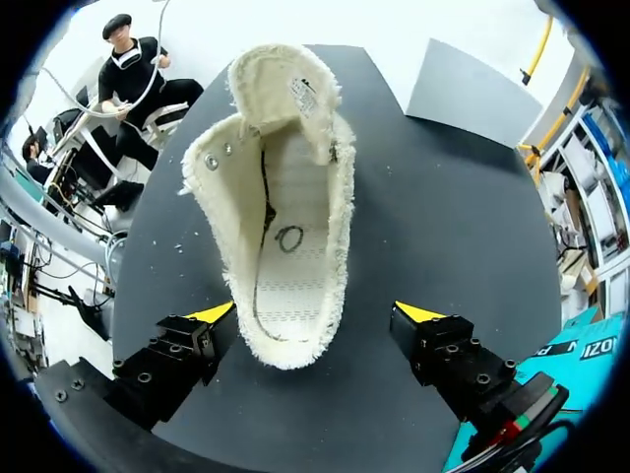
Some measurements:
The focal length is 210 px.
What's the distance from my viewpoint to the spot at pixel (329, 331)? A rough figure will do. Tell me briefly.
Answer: Depth: 113 mm.
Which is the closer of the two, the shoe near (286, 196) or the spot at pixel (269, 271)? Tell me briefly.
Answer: Should be the spot at pixel (269, 271).
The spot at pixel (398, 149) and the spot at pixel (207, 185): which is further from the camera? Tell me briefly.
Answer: The spot at pixel (398, 149) is farther.
